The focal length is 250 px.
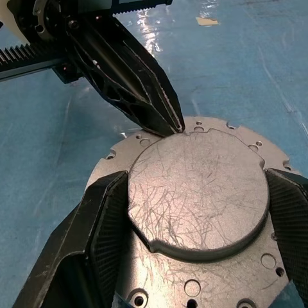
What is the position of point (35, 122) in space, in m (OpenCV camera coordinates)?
(-0.083, -0.022, 0.182)

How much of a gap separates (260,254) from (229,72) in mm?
157

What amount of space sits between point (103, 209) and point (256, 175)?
0.058 meters

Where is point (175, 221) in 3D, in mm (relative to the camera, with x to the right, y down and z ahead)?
(7, 22, 84)

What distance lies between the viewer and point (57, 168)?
150 millimetres

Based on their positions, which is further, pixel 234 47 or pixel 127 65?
pixel 234 47

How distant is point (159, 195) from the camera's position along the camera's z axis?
0.299ft

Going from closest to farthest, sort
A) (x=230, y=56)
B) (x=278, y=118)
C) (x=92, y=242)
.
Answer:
(x=92, y=242)
(x=278, y=118)
(x=230, y=56)

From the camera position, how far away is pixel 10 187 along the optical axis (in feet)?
0.474

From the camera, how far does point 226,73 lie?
0.199 metres

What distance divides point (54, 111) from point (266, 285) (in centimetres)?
17.1

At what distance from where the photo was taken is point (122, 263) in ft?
0.265

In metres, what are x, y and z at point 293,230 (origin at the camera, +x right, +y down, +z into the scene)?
(0.042, 0.023, 0.074)

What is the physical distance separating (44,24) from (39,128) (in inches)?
2.91

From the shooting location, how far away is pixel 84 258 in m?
0.060

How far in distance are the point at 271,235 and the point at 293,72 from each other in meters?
0.157

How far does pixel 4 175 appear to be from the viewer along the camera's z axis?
15.2 centimetres

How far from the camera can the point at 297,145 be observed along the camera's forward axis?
5.74 inches

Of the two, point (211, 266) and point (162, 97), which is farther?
point (162, 97)

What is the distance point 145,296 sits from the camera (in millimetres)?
73

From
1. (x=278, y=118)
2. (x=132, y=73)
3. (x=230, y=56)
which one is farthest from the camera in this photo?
(x=230, y=56)

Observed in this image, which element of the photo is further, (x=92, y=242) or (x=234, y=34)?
(x=234, y=34)

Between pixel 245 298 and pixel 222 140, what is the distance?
5.9 centimetres
